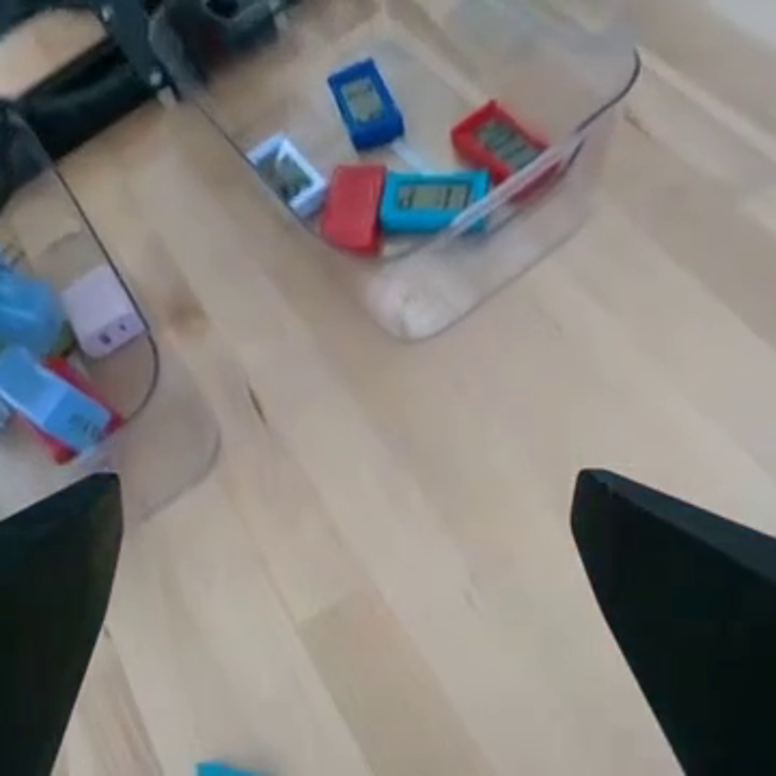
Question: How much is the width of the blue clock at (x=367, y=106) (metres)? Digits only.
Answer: 0.035

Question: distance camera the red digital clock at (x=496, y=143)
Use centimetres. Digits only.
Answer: 43.0

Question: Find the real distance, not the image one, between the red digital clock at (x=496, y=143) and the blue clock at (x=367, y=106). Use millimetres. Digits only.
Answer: 94

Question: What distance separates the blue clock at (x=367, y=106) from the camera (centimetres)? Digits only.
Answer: 47.1

